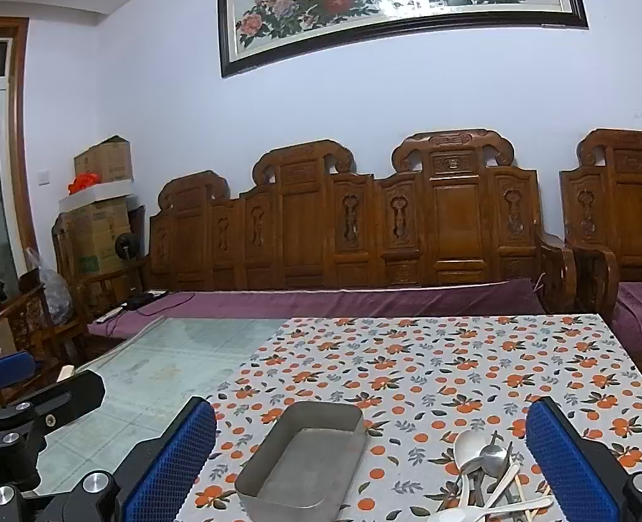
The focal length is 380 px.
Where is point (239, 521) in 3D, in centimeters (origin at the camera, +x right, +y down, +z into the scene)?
(-11.6, 32.4, 39.6)

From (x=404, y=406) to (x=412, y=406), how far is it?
1.3cm

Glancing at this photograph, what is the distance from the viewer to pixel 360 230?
168.2cm

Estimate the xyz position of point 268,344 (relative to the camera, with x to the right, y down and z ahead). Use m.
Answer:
(-0.133, 0.205, 0.938)

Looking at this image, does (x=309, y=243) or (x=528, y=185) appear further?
(x=309, y=243)

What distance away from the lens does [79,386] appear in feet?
0.473

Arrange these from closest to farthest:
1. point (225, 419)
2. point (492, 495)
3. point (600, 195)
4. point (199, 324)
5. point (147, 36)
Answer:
1. point (492, 495)
2. point (225, 419)
3. point (199, 324)
4. point (600, 195)
5. point (147, 36)

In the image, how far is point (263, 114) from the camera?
6.035ft

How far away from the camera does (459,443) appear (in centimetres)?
43.8

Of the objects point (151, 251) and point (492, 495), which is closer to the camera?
point (492, 495)

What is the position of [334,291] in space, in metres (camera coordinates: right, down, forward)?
(0.056, 0.130, 1.641)

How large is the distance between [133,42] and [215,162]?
47.27 inches

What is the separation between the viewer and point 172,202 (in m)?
2.130

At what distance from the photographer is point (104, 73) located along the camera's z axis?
2221mm

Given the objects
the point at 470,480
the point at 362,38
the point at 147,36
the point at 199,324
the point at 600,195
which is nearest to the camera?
the point at 470,480

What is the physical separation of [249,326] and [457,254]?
0.903 m

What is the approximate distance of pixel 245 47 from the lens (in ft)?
5.841

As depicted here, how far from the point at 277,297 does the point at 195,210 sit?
30.89 inches

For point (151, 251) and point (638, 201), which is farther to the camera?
point (151, 251)

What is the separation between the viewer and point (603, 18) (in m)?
1.093

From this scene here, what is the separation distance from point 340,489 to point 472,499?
0.164 m

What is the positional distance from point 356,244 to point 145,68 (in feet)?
5.954

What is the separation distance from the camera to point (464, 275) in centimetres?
148.7
